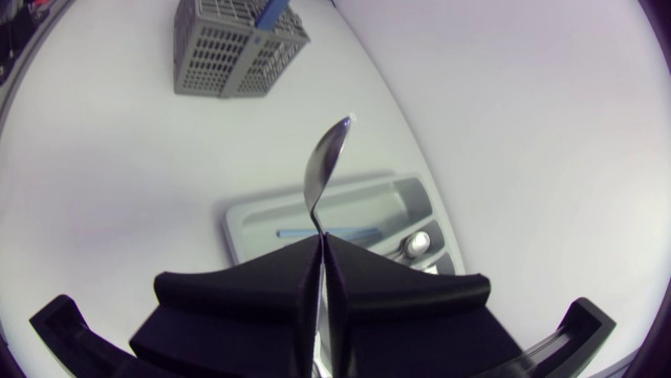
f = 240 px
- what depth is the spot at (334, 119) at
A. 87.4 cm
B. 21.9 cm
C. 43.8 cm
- C. 43.8 cm
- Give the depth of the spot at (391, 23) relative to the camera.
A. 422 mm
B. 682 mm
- B. 682 mm
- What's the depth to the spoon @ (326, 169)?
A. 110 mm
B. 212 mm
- A. 110 mm
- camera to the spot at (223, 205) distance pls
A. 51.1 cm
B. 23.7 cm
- B. 23.7 cm
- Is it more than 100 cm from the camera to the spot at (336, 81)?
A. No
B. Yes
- A. No
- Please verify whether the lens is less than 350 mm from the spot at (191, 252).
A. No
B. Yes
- B. Yes
